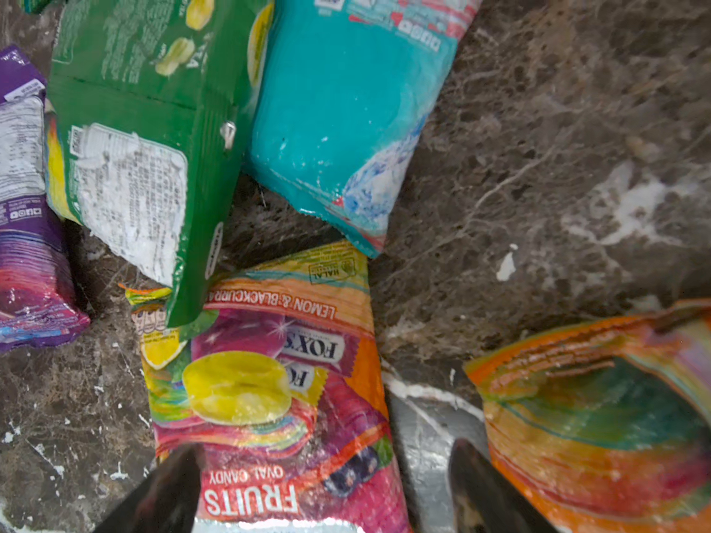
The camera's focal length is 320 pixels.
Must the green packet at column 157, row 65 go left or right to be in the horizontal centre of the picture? Right.
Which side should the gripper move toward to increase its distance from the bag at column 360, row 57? Left.
